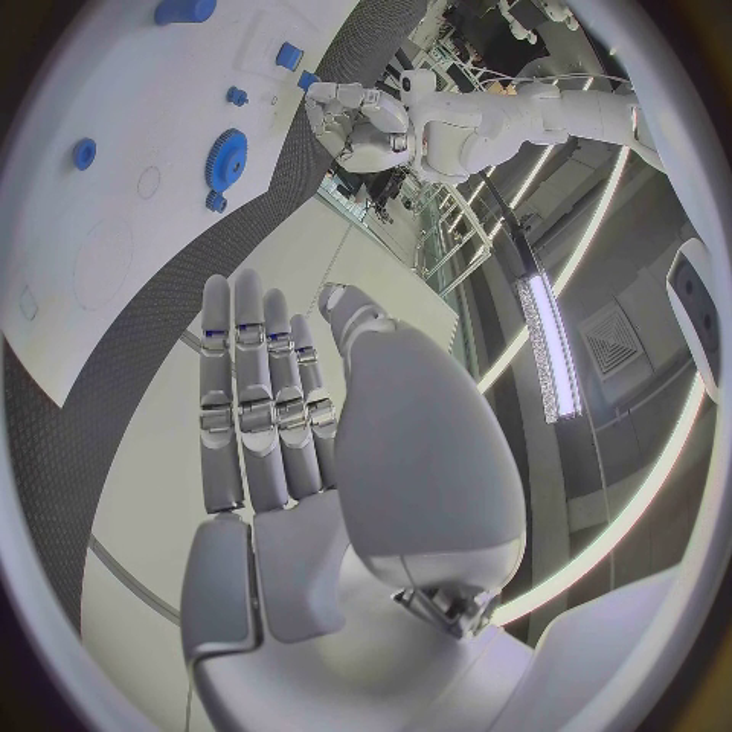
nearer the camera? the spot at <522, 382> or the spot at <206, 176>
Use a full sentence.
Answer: In this photo, of the spot at <522, 382> and the spot at <206, 176>, the one closer to the camera is the spot at <206, 176>.
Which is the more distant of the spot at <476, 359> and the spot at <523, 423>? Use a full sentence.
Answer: Between the spot at <476, 359> and the spot at <523, 423>, the object deeper in the scene is the spot at <476, 359>.
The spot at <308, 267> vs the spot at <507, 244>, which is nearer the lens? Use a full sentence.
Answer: In the comparison between the spot at <308, 267> and the spot at <507, 244>, the closer to the camera is the spot at <308, 267>.
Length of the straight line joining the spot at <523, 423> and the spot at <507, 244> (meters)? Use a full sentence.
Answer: The vector from the spot at <523, 423> to the spot at <507, 244> has a length of 1.98 meters.
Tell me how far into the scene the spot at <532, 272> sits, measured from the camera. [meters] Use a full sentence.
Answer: The distance between the lens and the spot at <532, 272> is 0.50 meters.
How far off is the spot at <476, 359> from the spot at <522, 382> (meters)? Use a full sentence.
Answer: The direct distance between the spot at <522, 382> and the spot at <476, 359> works out to 0.66 meters.
